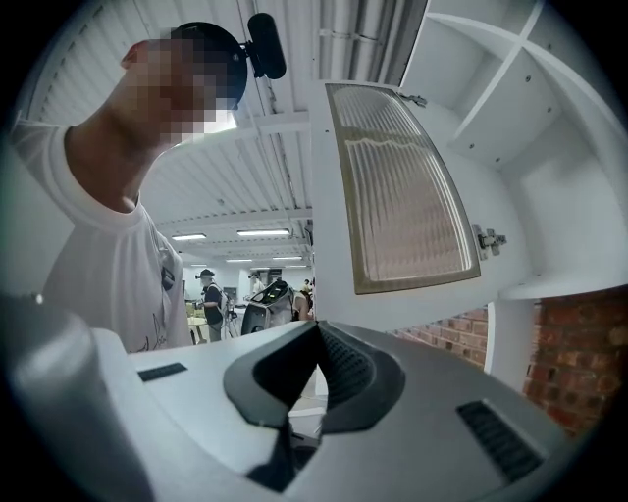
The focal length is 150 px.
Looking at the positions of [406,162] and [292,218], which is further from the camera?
[292,218]

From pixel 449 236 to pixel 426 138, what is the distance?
0.731ft

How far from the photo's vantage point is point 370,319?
0.161 meters

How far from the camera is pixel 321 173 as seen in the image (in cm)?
21.1

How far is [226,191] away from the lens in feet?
7.434

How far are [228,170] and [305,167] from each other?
3.699 feet

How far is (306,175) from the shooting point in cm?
213.1

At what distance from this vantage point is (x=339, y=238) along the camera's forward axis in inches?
7.39

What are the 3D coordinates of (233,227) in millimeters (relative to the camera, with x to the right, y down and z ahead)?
(-1942, -470, 3146)

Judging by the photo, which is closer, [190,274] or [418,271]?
[418,271]

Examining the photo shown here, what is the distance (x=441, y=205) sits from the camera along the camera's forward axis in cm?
19.7

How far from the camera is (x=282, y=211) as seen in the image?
305.4 centimetres

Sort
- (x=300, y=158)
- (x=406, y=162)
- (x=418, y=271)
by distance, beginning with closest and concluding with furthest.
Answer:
(x=418, y=271) < (x=406, y=162) < (x=300, y=158)

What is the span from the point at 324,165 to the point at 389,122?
0.204 metres

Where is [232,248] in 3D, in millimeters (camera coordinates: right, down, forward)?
(-2082, 7, 3343)

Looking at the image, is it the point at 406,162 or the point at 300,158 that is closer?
the point at 406,162

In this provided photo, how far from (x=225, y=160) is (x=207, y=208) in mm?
1529

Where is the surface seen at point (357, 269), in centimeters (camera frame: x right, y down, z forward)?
(5.0, 2.6, 17.9)

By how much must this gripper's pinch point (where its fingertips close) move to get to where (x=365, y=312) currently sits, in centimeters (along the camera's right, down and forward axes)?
(6.4, 2.3, 5.7)

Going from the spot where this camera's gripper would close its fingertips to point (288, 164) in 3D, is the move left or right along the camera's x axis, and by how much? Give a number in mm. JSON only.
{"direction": "left", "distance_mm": 383}

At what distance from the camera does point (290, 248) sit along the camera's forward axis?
3.646m

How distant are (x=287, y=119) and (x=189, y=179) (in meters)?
1.893

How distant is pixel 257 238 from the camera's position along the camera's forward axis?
11.118 feet

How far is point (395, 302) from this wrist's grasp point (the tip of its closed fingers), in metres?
0.120

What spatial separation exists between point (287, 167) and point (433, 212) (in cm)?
213.5

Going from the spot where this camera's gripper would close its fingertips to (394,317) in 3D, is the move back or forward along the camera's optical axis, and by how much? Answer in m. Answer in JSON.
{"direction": "forward", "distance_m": 0.054}

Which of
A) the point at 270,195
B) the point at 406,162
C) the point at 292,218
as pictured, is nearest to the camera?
the point at 406,162
